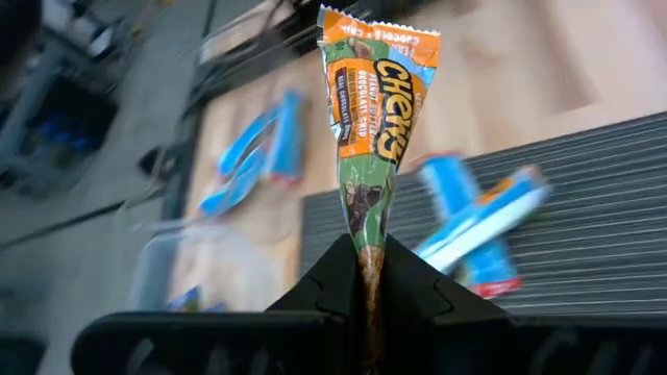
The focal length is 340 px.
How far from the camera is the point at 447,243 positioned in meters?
0.250

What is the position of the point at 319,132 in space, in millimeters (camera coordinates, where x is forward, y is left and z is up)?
(398, 20, 69)

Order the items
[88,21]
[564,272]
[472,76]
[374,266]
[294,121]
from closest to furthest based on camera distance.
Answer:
[374,266]
[564,272]
[472,76]
[294,121]
[88,21]

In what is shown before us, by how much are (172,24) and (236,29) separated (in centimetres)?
290.5

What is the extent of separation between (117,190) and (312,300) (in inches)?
104.50

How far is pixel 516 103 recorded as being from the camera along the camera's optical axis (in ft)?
0.949

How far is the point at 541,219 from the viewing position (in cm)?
24.7

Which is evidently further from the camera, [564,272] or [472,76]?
[472,76]

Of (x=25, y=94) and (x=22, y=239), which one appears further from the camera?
(x=22, y=239)

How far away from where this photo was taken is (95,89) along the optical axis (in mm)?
2795

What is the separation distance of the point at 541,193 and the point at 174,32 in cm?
326.6

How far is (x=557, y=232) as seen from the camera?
23.9 centimetres

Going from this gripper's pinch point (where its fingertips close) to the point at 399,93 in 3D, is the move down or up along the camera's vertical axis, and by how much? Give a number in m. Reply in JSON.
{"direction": "up", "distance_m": 0.048}

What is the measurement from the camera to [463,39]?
1.123 feet

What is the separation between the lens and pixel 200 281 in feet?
1.334

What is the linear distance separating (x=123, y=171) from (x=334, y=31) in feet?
8.700

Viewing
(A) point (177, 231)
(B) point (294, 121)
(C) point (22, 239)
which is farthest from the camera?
(C) point (22, 239)

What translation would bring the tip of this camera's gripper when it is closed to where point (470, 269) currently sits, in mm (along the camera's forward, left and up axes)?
(133, -87, -37)

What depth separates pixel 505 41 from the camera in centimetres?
31.6

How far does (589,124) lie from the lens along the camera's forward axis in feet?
0.832

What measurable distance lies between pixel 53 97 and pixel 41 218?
1.004 m

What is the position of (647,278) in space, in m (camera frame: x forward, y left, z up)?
(0.206, -0.192, -0.054)

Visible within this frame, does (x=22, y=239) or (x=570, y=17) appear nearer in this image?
(x=570, y=17)

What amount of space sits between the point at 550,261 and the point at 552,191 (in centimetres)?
5.3

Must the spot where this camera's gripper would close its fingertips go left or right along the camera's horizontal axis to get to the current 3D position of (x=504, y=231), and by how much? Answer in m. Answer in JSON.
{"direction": "right", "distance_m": 0.118}

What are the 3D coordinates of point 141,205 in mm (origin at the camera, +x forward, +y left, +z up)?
(2044, 1187, -87)

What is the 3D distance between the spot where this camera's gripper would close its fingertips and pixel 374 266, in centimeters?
2.5
